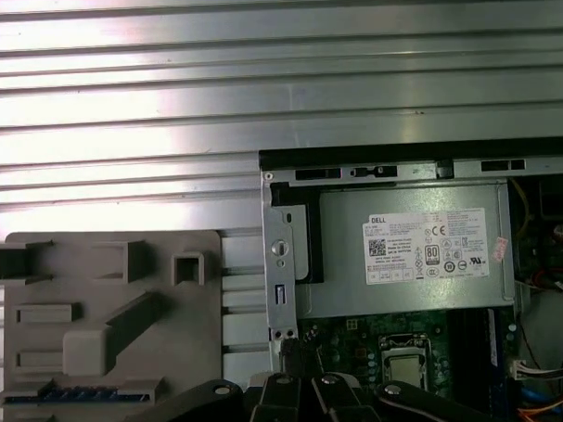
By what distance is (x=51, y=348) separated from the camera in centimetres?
36.2

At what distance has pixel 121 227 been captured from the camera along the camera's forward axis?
14.80 inches

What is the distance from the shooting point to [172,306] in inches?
14.55

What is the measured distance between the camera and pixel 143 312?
32.8cm

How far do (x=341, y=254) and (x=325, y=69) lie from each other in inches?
9.49

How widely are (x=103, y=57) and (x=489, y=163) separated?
1.231 feet

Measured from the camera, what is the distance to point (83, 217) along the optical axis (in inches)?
14.77

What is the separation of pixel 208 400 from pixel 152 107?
1.129ft

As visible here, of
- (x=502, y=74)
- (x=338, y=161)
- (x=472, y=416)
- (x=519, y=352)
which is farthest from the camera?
(x=502, y=74)

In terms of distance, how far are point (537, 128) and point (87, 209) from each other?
1.590 feet

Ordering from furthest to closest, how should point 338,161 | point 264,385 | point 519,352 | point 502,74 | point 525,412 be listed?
point 502,74 > point 519,352 > point 525,412 > point 338,161 > point 264,385

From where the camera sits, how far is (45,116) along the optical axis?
1.237 feet

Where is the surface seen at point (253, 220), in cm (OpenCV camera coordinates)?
(-2.9, 1.0, 38.0)

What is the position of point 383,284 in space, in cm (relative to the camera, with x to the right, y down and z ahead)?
(6.2, 4.5, 22.5)

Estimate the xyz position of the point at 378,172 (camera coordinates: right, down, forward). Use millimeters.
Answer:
(57, -23, 217)

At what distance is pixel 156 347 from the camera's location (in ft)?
1.205

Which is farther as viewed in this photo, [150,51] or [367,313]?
[150,51]

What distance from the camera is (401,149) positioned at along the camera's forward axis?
216 millimetres

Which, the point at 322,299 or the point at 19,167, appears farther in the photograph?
the point at 19,167

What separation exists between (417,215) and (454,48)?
265 millimetres

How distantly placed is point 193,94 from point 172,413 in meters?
0.345

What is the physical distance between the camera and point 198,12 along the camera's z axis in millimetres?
385

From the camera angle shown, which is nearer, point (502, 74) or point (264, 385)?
point (264, 385)
